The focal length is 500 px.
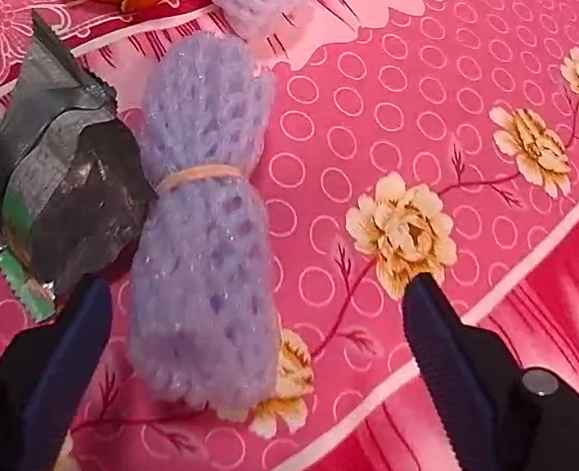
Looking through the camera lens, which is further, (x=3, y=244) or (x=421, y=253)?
(x=421, y=253)

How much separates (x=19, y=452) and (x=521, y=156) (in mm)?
238

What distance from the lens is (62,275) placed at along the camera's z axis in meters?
0.150

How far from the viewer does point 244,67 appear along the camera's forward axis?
165 mm

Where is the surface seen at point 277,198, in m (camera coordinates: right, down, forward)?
(-0.005, -0.014, 0.194)

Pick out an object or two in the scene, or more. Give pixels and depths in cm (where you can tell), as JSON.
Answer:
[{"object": "grey foil packet", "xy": [60, 150], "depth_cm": 13.0}, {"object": "purple foam net", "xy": [203, 214]}]

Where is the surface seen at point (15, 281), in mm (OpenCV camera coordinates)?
(-92, 19, 154)

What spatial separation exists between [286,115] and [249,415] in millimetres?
121

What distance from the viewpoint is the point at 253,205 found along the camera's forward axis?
156 mm

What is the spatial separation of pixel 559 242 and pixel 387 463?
0.432 ft

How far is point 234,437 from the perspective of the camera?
162 millimetres

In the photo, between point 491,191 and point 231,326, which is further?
point 491,191

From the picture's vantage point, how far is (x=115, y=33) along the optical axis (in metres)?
0.197

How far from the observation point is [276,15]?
0.655 feet

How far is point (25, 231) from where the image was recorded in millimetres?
134

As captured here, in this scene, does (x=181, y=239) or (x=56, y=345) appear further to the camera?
(x=181, y=239)

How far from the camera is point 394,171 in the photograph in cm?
21.2

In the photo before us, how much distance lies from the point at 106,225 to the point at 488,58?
212 millimetres
